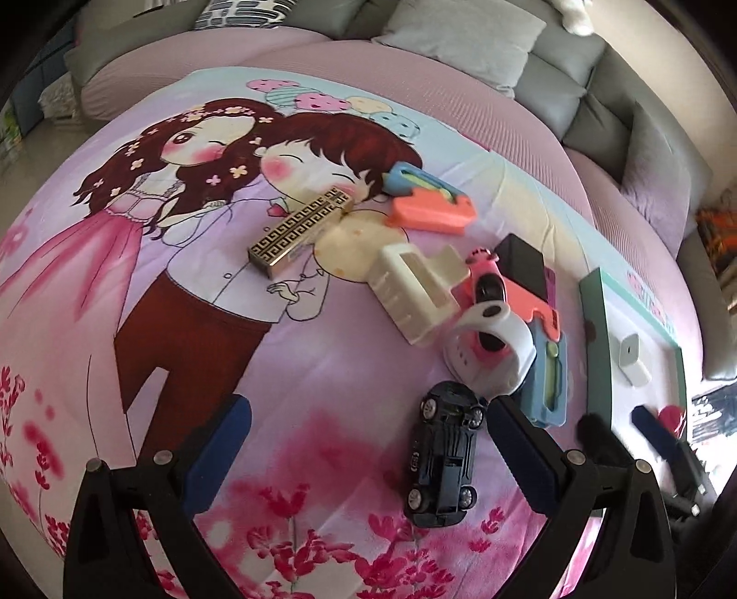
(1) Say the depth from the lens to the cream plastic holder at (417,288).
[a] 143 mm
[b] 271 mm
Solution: a
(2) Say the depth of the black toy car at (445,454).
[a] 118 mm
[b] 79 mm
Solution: a
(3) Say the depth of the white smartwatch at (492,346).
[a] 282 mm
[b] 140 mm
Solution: b
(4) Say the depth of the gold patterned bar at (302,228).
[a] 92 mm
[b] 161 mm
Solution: b
